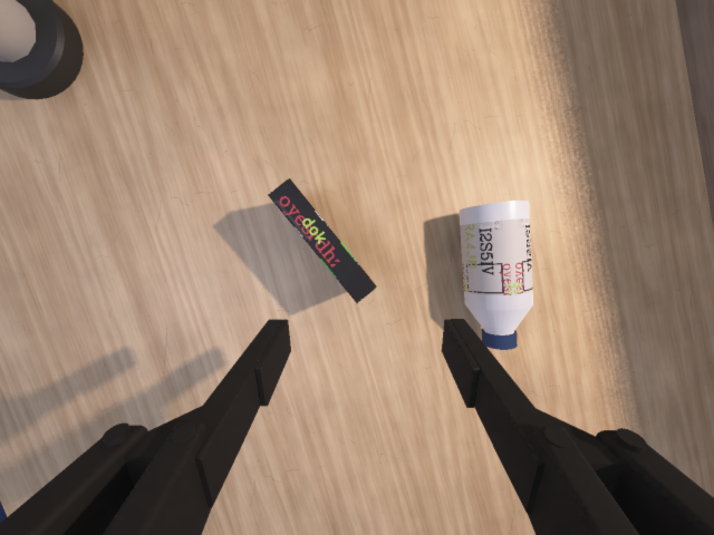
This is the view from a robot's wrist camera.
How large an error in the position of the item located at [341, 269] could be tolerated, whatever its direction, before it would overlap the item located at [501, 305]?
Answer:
90mm
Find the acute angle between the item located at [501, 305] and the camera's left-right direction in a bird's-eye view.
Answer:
85°
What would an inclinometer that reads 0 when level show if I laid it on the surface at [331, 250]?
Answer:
0°
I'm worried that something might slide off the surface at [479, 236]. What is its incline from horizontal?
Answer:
55°
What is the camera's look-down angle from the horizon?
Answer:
84°
